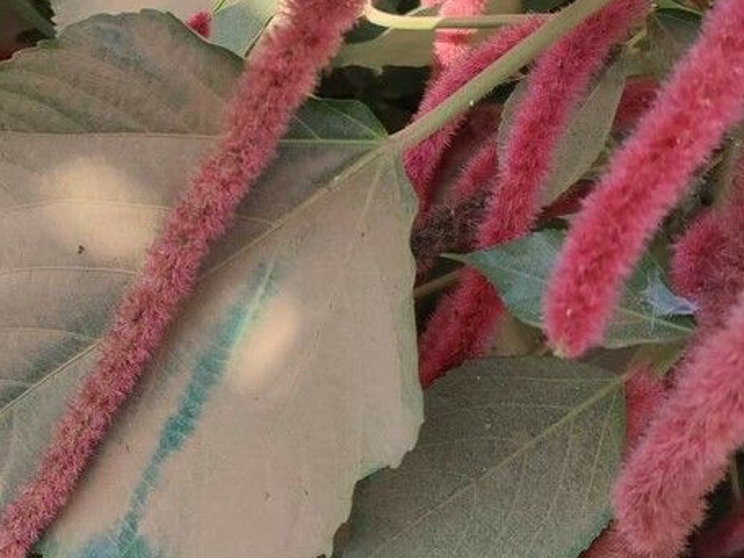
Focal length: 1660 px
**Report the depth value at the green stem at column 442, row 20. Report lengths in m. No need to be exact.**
0.54 metres

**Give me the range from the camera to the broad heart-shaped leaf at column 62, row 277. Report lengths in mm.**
500 millimetres

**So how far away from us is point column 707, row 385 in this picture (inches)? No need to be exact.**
15 inches

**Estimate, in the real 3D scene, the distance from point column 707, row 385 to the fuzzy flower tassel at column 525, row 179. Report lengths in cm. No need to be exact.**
12 centimetres

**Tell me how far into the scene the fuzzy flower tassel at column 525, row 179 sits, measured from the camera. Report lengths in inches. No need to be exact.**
19 inches

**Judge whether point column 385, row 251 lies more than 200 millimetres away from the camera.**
yes

